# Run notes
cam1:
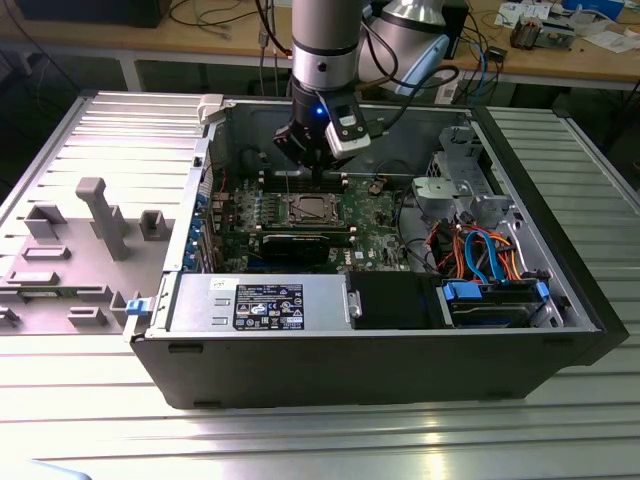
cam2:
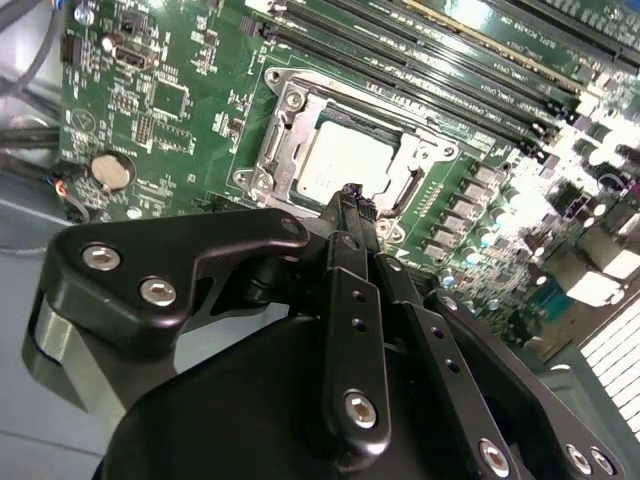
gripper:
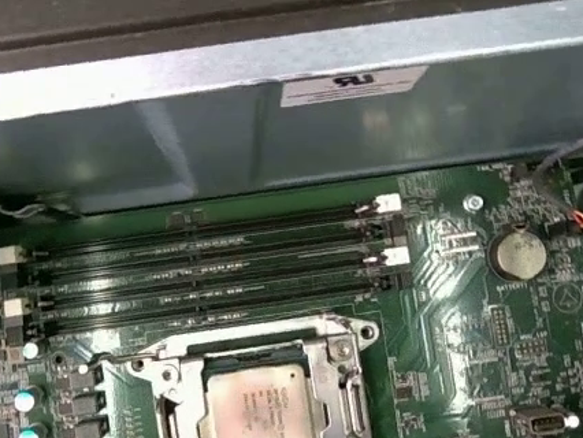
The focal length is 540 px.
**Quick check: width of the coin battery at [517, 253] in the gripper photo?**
roughly 0.023 metres

